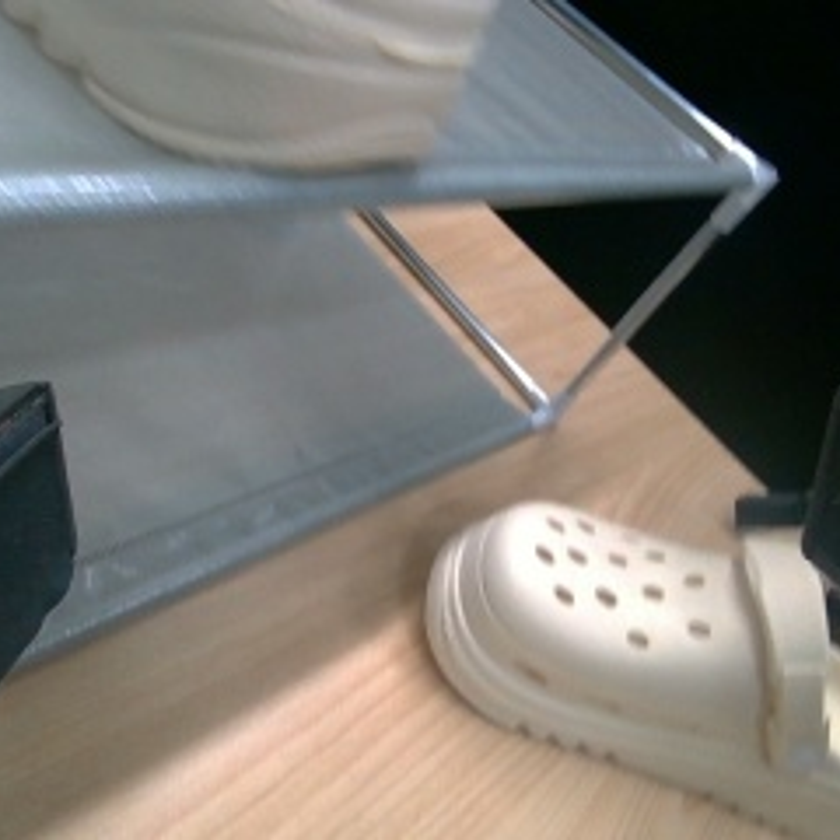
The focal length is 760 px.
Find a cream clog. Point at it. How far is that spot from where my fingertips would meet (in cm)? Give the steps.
Where the fingertips would meet: at (461, 463), depth: about 11.2 cm
Cream clog: at (631, 645), depth: about 31.2 cm
Ahead = object depth - fingertip depth = 31.2 - 11.2 = 20.0 cm
Right of the fingertips: about 9.0 cm
Down from the fingertips: about 8.7 cm
Straight-line distance = sqrt(ahead^2 + right^2 + down^2) = sqrt(20.0^2 + 9.0^2 + 8.7^2) = 23.6 cm
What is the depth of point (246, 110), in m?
0.181
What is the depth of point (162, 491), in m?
0.330
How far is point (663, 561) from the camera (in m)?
0.347
